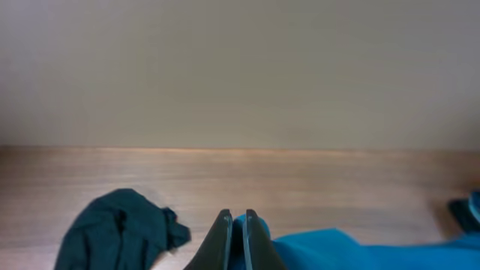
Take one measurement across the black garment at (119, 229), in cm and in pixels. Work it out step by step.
Actual size ≈ 25.4 cm
Opposite edges: (69, 229), (188, 229)
Apparent size = 188 - 69 = 119 px
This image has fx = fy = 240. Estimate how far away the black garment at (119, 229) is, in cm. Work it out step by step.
Distance = focal length * actual size / apparent size = 240 * 25.4 / 119 = 51.2 cm
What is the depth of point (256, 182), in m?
0.631
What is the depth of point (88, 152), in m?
0.676
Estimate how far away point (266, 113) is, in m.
0.603
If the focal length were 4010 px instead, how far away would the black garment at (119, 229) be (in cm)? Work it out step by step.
Distance = focal length * actual size / apparent size = 4010 * 25.4 / 119 = 855.9 cm
